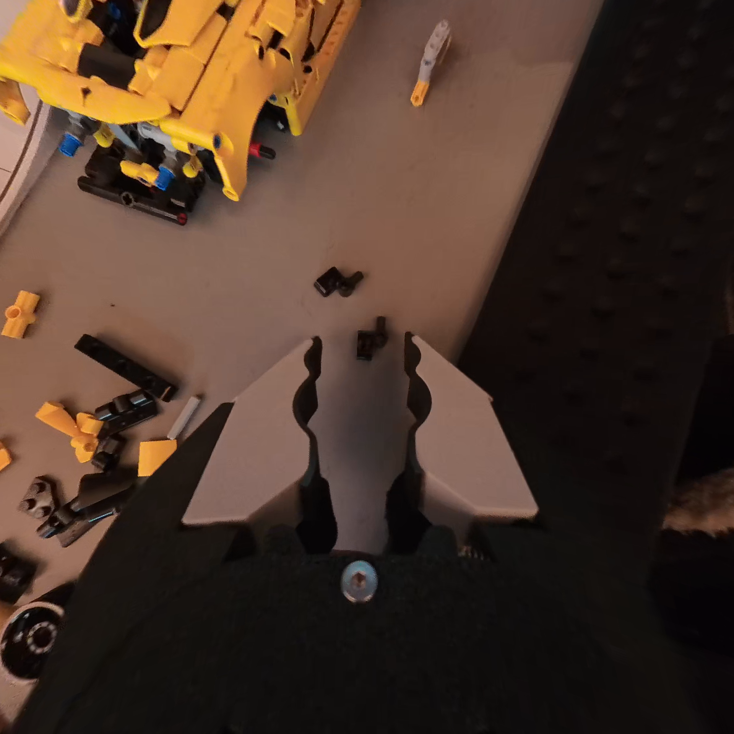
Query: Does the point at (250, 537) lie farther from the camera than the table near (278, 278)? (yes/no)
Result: No.
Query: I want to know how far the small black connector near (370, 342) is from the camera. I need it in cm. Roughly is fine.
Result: About 16 centimetres.
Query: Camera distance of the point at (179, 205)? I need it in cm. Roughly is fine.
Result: The depth is 16 centimetres.
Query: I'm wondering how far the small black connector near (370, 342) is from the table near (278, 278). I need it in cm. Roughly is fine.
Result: Straight line: 6 centimetres.
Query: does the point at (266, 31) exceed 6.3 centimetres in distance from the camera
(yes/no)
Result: Yes.
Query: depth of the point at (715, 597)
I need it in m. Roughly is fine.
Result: 0.14 metres.
